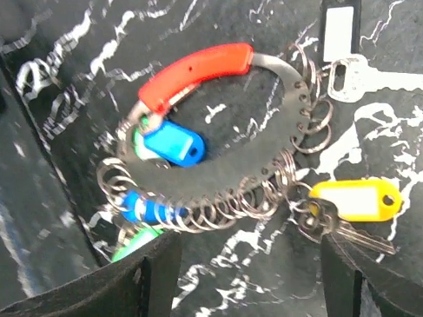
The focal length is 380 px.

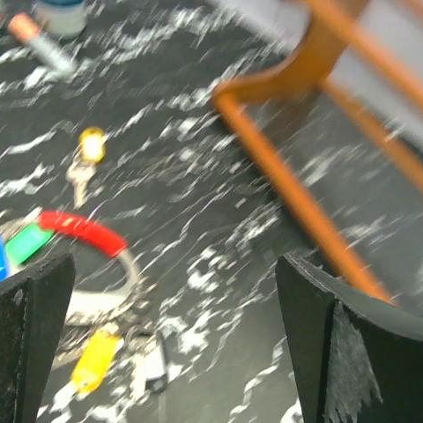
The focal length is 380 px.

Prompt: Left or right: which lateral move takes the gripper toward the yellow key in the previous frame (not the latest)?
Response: Right

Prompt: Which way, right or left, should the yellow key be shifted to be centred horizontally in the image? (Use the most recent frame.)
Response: Right

